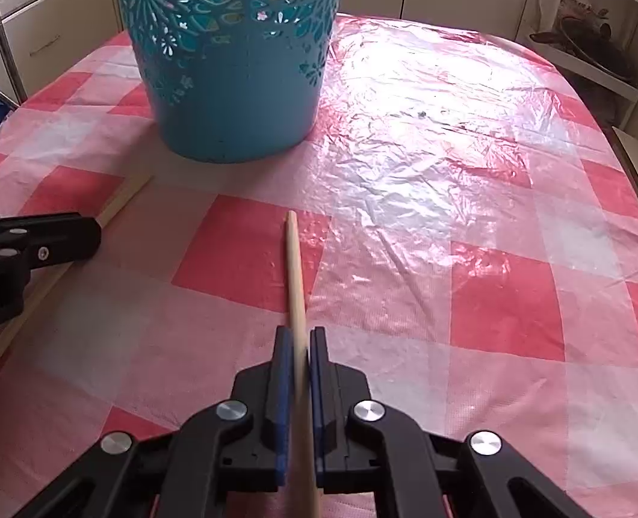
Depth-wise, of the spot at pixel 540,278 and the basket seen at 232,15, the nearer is the basket seen at 232,15.
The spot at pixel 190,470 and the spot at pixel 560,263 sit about 18.4 cm from each other.
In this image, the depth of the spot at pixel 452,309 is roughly 14.3 cm.
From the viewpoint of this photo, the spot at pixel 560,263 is 16.1 cm away.
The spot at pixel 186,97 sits 15.4 cm from the camera.
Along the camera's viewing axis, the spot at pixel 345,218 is 17.0 cm out.
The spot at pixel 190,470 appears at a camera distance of 5.9 cm.
